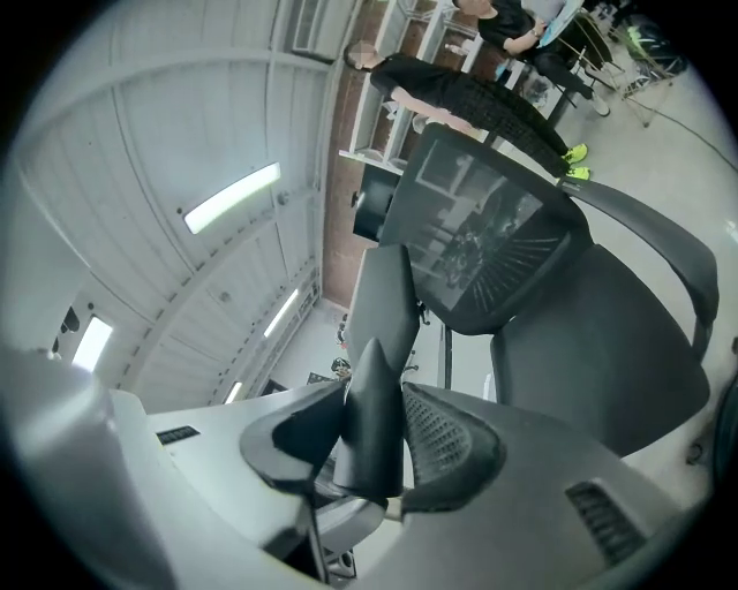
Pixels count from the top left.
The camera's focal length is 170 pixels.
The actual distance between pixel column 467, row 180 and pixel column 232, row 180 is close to 2475 millimeters.
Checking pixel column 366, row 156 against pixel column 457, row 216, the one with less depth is pixel column 457, row 216.
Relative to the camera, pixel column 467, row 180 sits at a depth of 350 millimeters.
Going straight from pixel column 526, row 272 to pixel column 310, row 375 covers 1867 millimeters.
